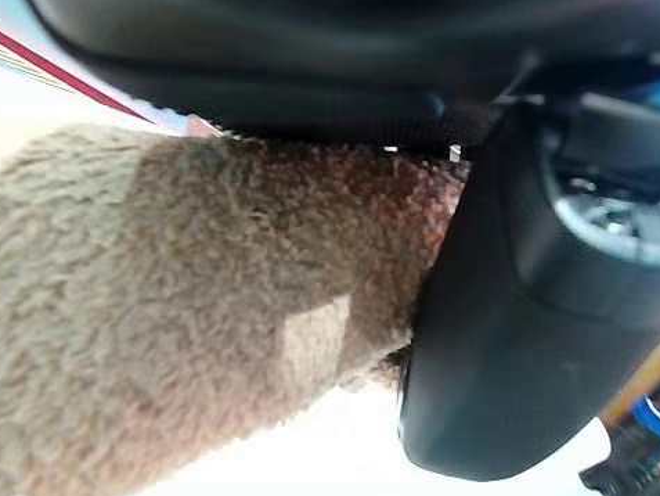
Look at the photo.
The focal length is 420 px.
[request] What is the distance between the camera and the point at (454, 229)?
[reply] 66 mm
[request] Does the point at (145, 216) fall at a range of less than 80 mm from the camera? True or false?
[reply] True
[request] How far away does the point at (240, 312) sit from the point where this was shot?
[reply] 69 mm
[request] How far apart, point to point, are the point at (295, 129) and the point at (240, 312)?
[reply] 32 mm
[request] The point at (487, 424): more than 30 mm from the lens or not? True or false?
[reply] True
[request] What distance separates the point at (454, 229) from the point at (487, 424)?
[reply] 33 mm
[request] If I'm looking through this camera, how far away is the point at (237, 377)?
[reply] 69 mm
